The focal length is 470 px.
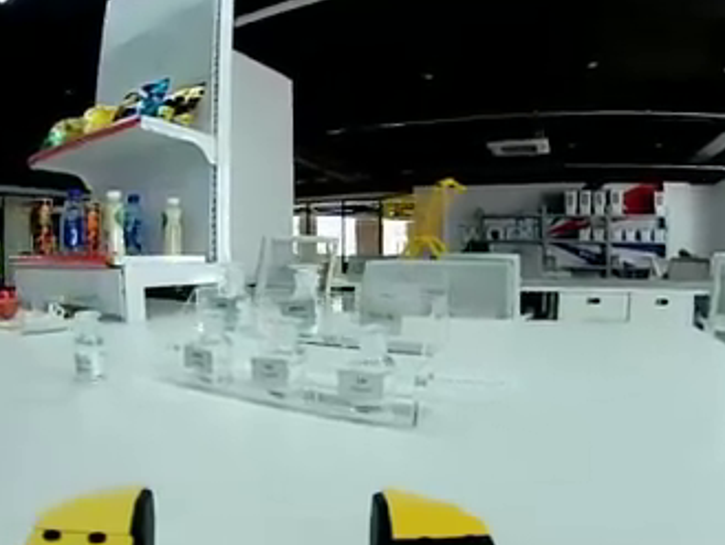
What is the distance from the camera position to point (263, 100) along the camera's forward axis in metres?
3.61

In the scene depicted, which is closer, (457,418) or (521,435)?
(521,435)

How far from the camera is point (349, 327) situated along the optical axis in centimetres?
51.4

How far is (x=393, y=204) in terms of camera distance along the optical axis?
209.50 inches

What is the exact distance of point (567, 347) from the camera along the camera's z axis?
0.83 m

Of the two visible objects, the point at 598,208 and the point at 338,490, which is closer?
the point at 338,490

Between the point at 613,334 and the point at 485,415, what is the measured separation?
25.39 inches

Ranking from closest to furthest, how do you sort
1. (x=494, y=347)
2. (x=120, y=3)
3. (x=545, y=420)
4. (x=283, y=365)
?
(x=545, y=420)
(x=283, y=365)
(x=494, y=347)
(x=120, y=3)

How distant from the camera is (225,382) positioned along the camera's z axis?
52.9 centimetres

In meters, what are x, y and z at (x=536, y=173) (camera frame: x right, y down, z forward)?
(2.388, -1.297, 5.869)

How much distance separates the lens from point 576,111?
15.259 ft

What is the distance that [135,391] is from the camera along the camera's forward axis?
511mm

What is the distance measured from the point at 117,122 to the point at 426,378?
1.07 m

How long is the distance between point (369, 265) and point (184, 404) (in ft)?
3.14

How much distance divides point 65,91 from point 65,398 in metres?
4.42

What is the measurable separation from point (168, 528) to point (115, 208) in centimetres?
105.9

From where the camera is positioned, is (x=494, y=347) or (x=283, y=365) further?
(x=494, y=347)

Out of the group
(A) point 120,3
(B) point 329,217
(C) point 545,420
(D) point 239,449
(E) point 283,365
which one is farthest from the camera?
(B) point 329,217

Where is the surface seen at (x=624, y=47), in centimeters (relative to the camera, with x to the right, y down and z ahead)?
(238.5, -187.4, 322.3)

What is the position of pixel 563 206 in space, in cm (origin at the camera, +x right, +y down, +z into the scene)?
(271.1, -85.3, 576.4)

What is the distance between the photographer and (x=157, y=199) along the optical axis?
1.39m

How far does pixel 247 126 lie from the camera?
11.284ft

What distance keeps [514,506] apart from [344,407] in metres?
0.23
